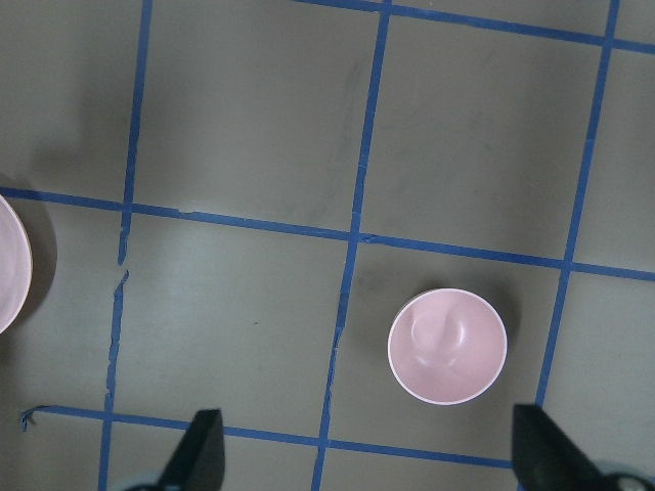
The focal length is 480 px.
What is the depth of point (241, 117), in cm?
49.6
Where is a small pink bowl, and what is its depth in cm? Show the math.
Pixel: (446, 350)
Edge pixels: (388, 346), (506, 346)
Span in the image = 506 − 388 = 118 px
Physical span ≈ 11.7 cm
Distance from the camera = focal length × physical span / span in the image = 480 × 11.7 / 118 = 47.6 cm
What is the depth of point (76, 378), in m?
0.533
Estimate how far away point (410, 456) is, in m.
0.550
